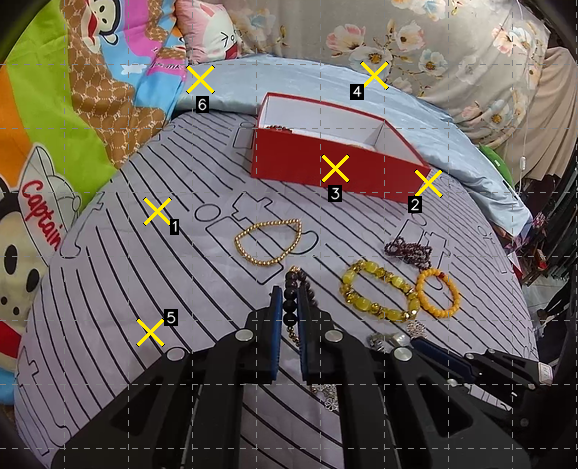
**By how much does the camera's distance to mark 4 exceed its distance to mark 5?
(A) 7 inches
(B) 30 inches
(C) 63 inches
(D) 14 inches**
B

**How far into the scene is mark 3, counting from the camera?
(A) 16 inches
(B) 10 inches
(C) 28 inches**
B

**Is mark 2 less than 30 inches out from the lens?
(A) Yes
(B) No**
A

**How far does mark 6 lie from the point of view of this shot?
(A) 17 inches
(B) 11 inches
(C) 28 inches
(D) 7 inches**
A

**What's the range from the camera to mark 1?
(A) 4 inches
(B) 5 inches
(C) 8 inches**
C

